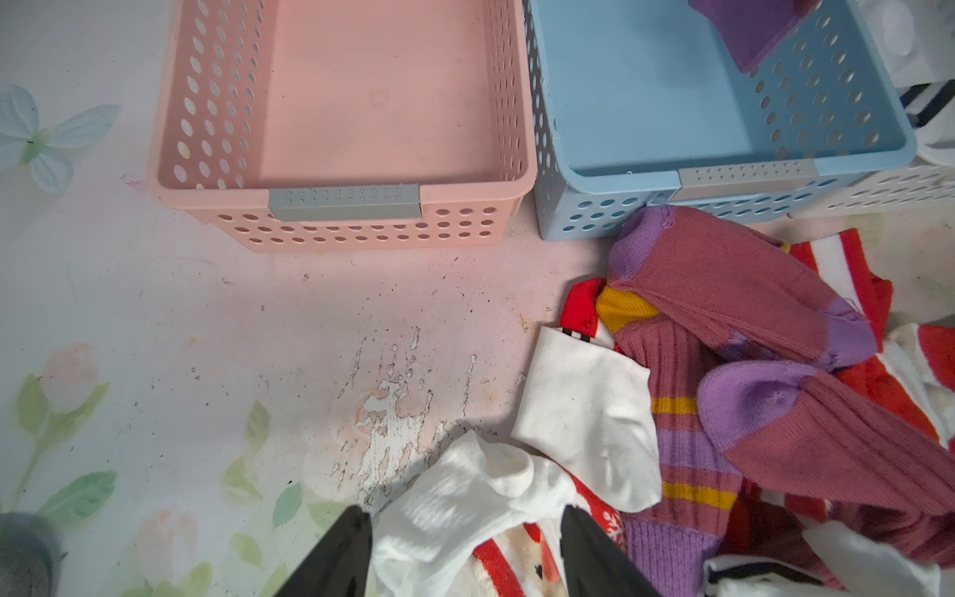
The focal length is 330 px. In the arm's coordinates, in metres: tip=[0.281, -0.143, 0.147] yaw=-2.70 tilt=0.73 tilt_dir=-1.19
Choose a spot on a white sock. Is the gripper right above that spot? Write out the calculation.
White sock: pixel (465, 496)
Going straight down, the gripper lands at: (456, 457)
Offset right in the image: about 0.005 m
Offset up in the image: about -0.019 m
Image right, in the arm's axes = (cos(yaw), sin(yaw)) = (cos(-2.70), sin(-2.70)) = (-0.904, -0.427)
Image up, in the arm's axes = (-sin(yaw), cos(yaw)) = (0.427, -0.904)
Move = offset right * image right + offset up * image up = 0.005 * (-0.904, -0.427) + (-0.019) * (0.427, -0.904) = (-0.013, 0.015) m
Goal = tip + move = (0.281, -0.143) + (-0.013, 0.015) = (0.268, -0.128) m
Length of the move = sqrt((-0.013)^2 + 0.015^2) = 0.01985 m
Lined up (within 0.02 m)? 0.01985 < 0.02, so yes
